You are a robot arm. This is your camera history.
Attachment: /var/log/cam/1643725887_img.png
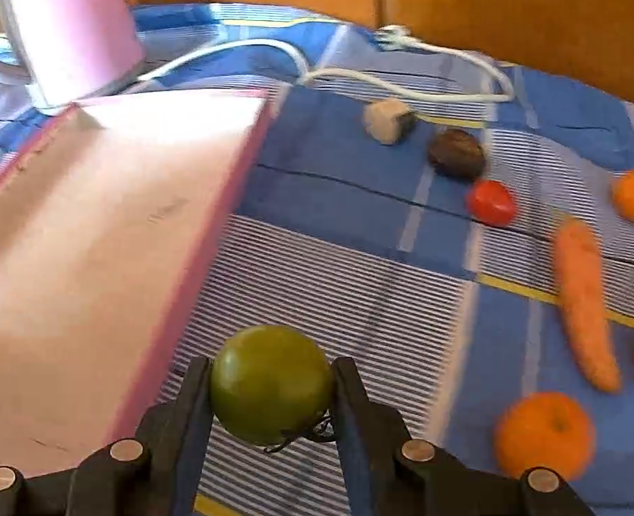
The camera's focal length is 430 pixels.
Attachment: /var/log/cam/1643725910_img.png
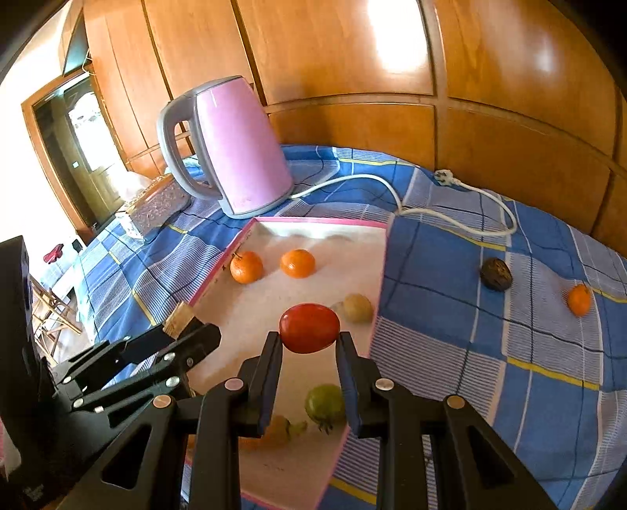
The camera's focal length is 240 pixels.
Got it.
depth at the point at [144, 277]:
13.7 inches
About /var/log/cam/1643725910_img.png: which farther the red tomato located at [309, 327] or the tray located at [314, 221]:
the tray
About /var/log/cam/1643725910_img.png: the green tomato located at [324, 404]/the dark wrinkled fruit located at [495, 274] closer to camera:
the green tomato
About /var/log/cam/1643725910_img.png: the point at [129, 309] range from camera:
11.7 inches
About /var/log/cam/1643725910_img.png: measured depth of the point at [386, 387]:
3.0 inches
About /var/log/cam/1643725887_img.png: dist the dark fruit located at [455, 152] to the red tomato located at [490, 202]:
2.0 inches
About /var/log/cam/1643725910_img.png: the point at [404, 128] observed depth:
14.0 inches
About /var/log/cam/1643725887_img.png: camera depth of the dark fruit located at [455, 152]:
10.6 inches
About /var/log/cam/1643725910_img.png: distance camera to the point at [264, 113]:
12.7 inches
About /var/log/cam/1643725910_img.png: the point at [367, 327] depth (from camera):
8.4 inches
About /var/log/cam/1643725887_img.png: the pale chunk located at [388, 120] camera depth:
11.4 inches
